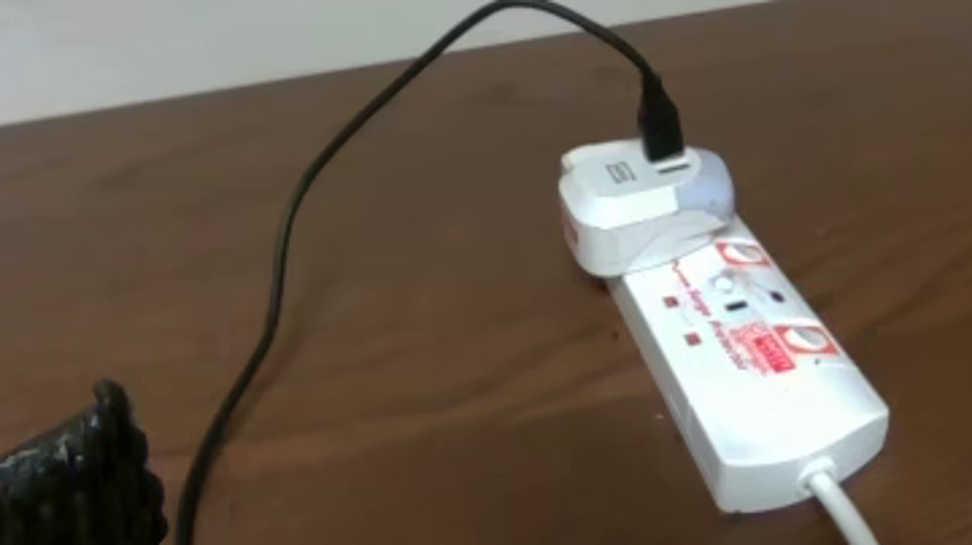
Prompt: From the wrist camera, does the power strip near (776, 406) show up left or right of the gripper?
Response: Right

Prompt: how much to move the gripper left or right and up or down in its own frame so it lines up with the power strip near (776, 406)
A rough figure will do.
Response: 7 cm to the right; 12 cm down

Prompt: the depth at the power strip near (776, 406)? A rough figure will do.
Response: 29 cm

